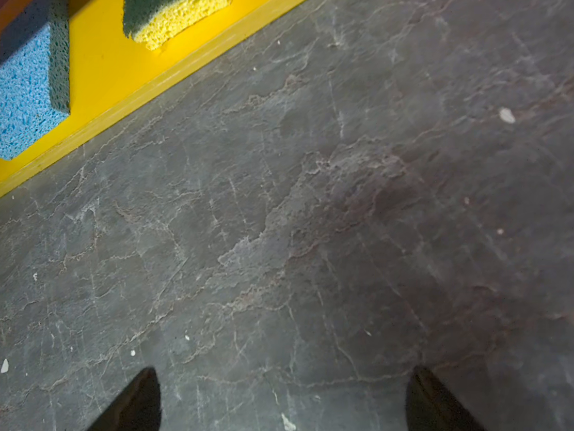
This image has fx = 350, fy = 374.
tcp to the blue sponge along the approach axis, how far
(in m)
0.223

Relative to where the hand is now, is the blue sponge left or right?
left

What's the vertical misalignment between the gripper heading and the blue sponge, seen in the wrist cam? (in m) Count down as positive.
-0.063

